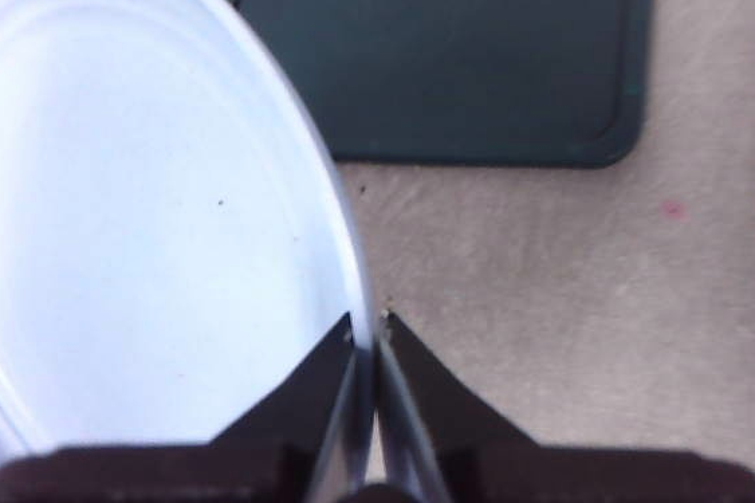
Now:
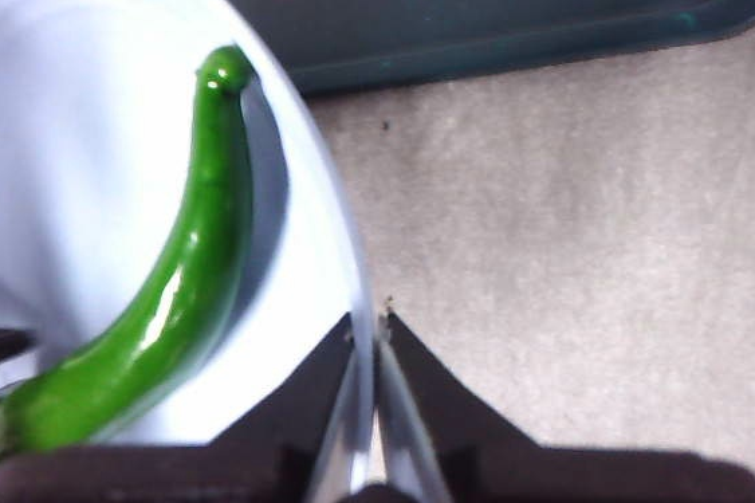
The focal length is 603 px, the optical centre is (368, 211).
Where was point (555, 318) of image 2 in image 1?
[466, 339]
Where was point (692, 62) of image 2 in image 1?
[574, 179]
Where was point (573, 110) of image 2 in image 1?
[496, 197]
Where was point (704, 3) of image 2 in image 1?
[585, 143]
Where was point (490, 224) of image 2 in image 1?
[428, 267]
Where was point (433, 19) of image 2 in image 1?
[411, 122]
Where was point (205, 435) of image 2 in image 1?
[220, 348]
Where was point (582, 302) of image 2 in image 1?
[486, 328]
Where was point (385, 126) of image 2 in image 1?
[362, 189]
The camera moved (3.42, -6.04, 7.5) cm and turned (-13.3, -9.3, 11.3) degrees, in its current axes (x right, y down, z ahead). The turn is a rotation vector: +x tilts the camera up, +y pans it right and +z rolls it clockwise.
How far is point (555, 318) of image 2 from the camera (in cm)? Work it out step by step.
Match in image 1: (466, 339)
Lens distortion: small
Without the rotation = (466, 339) rotated by (13.3, 9.3, -11.3) degrees = (577, 168)
Parallax in y = 168 - 318 = -150 px
Pixels from centre = 168 - 211 = -43 px
Depth = (focal length × move down - pixels from centre × move ahead) / parallax = (603 × (-6.04) - (-43) × 7.5) / (-150) = (-3642.12 - (-322.5)) / (-150) = -3319.62 / (-150) = 22.1 cm
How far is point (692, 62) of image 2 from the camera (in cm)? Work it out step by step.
Match in image 1: (574, 179)
Lens distortion: small
Without the rotation = (574, 179) rotated by (13.3, 9.3, -11.3) degrees = (678, -29)
Parallax in y = -29 - 62 = -91 px
Pixels from centre = -29 - 211 = -240 px
Depth = (focal length × move down - pixels from centre × move ahead) / parallax = (603 × (-6.04) - (-240) × 7.5) / (-91) = (-3642.12 - (-1800)) / (-91) = -1842.12 / (-91) = 20.2 cm
